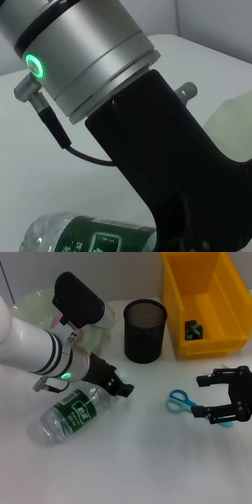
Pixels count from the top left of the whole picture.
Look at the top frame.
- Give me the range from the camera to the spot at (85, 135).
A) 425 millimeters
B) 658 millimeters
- B) 658 millimeters
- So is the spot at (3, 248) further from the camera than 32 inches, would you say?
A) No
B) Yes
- A) No
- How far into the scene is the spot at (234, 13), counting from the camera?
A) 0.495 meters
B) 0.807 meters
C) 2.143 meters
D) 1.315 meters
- B) 0.807 meters
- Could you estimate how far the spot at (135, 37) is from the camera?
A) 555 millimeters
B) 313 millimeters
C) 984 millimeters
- B) 313 millimeters
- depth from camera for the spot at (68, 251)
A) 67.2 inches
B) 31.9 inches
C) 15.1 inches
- C) 15.1 inches
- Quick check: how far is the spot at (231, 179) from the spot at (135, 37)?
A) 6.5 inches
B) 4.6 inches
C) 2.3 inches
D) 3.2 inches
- D) 3.2 inches
